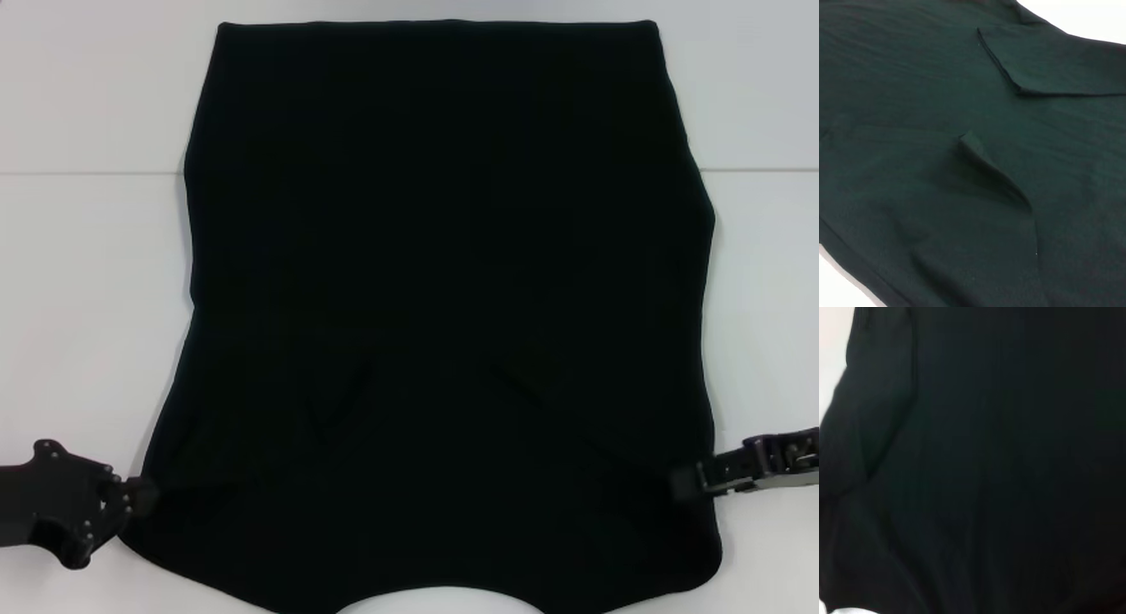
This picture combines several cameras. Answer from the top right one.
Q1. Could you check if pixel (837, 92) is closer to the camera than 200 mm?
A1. no

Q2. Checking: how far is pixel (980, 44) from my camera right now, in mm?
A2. 508 mm.

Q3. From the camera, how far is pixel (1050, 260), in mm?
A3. Pixel (1050, 260) sits about 274 mm away.

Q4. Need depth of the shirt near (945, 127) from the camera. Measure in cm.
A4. 37.7 cm or so.

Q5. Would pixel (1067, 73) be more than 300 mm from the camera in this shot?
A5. yes

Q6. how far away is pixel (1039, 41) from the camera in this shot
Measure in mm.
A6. The camera is 522 mm from pixel (1039, 41).

